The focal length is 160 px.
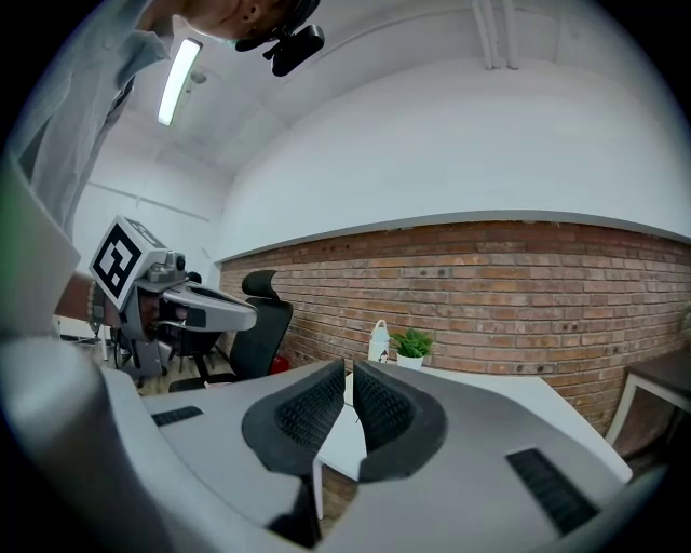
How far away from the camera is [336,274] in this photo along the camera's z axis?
3.455 ft

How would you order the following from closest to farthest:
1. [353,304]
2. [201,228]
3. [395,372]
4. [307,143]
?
1. [395,372]
2. [353,304]
3. [307,143]
4. [201,228]

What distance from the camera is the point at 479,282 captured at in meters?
0.625

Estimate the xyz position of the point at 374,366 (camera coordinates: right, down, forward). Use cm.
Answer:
(1.7, 5.5, 9.3)

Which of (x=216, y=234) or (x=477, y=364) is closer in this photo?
(x=477, y=364)

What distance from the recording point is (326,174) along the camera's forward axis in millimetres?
1053

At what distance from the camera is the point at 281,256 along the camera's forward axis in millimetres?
1422

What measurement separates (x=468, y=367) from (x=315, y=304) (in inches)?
37.64

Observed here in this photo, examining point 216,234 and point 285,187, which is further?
point 216,234

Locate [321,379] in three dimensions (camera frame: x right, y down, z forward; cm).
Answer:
(-1.5, 5.7, 8.2)

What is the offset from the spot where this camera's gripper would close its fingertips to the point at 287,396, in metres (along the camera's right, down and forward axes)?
(-0.019, 0.000, -0.046)

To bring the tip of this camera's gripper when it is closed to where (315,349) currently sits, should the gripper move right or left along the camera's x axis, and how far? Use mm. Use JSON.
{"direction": "left", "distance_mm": 208}

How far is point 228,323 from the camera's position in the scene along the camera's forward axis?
0.145m

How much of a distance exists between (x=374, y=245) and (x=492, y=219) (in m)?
0.627

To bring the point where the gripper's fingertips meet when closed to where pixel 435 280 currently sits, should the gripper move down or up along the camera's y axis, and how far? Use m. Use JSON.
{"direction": "up", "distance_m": 0.042}

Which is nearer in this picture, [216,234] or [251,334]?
[251,334]

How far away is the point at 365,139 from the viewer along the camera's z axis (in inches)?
36.04

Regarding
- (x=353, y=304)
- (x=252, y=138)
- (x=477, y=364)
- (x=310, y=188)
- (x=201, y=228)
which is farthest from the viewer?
(x=201, y=228)

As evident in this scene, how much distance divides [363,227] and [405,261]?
29.2 cm

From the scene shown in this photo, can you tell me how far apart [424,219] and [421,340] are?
536 mm

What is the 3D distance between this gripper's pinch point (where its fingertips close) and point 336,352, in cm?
95.5

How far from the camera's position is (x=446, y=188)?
62.0 centimetres

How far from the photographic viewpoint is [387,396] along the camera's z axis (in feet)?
0.236

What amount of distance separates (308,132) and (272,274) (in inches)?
61.17

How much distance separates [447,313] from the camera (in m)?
0.683

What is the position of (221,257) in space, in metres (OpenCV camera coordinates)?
(-1.842, -0.299, 2.050)

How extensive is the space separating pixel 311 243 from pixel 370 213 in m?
0.577
